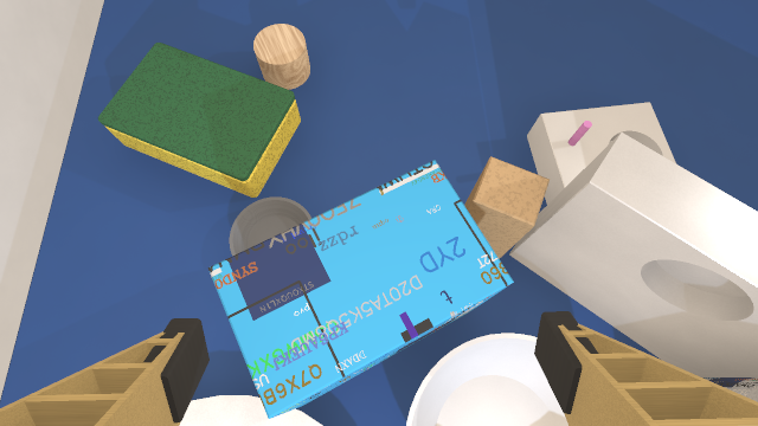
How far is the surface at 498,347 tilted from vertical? roughly 20 degrees
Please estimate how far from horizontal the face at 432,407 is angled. roughly 56 degrees
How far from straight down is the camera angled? roughly 21 degrees
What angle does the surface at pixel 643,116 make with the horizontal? roughly 0 degrees
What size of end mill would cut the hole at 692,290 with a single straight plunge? roughly 4 centimeters
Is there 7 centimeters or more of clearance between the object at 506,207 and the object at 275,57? yep
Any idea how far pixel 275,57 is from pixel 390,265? roughly 18 centimeters
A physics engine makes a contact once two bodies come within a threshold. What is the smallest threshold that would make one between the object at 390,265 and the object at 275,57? roughly 13 centimeters
